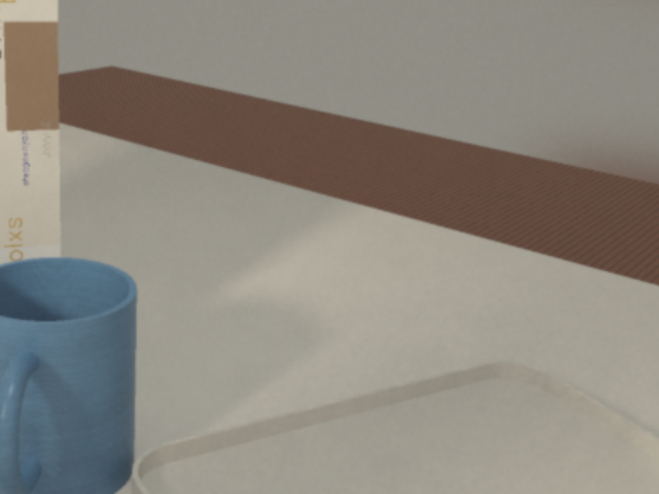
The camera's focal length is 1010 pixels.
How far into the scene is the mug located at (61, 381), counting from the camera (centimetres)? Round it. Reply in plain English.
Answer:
From the viewpoint of this photo, the mug located at (61, 381) is 42 centimeters away.
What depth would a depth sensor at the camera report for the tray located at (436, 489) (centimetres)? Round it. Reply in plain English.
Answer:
From the look of it, the tray located at (436, 489) is 49 centimeters from the camera.
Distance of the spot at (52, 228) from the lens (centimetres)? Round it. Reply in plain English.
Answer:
From the look of it, the spot at (52, 228) is 50 centimeters from the camera.
